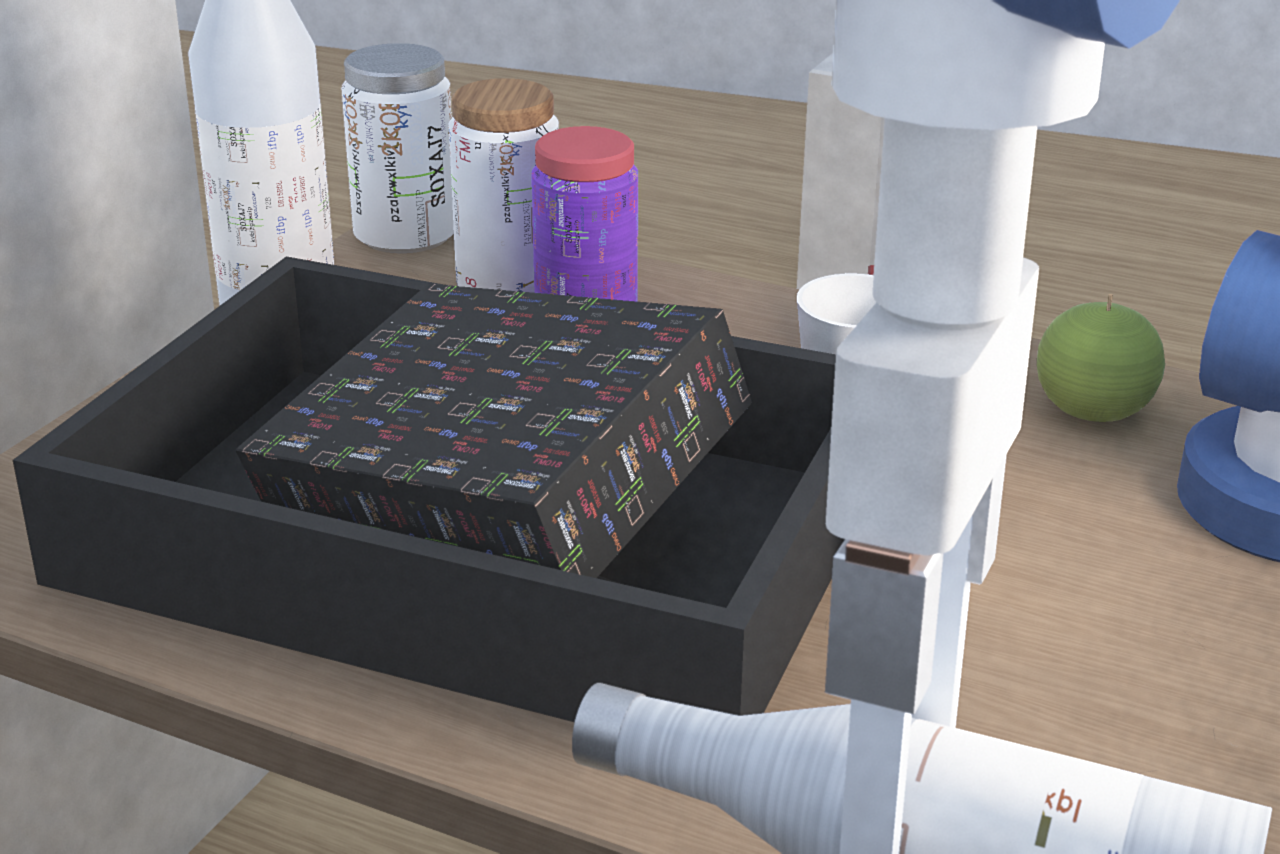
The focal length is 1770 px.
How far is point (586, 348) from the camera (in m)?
0.892
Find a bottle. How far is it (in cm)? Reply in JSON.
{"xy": [941, 789], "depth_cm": 56.7}
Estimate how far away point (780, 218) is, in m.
2.944
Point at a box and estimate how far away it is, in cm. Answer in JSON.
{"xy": [508, 422], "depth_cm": 85.4}
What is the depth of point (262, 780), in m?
1.735
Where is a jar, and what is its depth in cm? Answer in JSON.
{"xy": [585, 214], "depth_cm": 109.5}
